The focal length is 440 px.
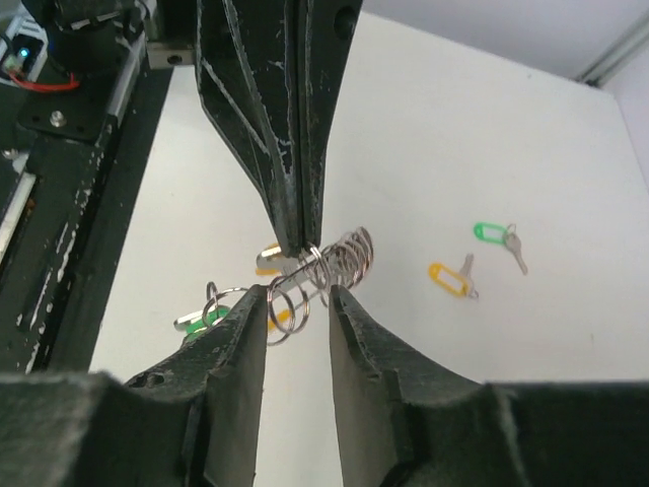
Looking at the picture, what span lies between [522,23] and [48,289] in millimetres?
782

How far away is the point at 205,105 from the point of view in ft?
0.582

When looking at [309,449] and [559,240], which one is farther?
[559,240]

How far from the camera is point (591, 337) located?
1.709 feet

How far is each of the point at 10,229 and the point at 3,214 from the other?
1.5 centimetres

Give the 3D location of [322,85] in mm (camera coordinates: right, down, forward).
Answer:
(-1, -50, 139)

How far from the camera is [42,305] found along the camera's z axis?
1.115ft

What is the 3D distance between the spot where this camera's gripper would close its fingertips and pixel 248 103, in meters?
0.071

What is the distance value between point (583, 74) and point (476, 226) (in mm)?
488

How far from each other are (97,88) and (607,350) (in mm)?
636

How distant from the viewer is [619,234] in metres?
0.615

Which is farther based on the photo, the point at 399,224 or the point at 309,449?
the point at 399,224

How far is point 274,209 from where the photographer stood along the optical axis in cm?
16.3

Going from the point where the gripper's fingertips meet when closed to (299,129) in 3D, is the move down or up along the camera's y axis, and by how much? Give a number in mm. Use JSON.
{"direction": "up", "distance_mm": 55}

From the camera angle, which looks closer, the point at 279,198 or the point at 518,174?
the point at 279,198

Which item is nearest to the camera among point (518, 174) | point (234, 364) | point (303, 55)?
point (234, 364)

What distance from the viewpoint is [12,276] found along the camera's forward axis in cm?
34.1

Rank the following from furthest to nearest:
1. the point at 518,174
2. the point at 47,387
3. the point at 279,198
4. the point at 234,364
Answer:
the point at 518,174 → the point at 279,198 → the point at 234,364 → the point at 47,387

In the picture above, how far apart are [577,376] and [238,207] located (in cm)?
41.2

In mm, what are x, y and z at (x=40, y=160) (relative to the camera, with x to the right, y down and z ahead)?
(-263, -77, 388)

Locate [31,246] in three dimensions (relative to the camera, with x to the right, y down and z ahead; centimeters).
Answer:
(-24.9, 0.2, 35.6)

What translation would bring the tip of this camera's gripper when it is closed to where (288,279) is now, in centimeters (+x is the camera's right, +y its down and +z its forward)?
(-0.4, -0.4, 1.3)

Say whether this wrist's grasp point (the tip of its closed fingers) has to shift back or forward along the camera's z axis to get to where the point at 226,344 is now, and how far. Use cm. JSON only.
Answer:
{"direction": "back", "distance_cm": 5.8}

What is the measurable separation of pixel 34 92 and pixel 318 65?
0.404m

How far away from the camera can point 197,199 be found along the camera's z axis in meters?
0.429

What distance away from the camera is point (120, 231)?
0.396 metres

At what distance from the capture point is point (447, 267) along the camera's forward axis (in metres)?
0.495
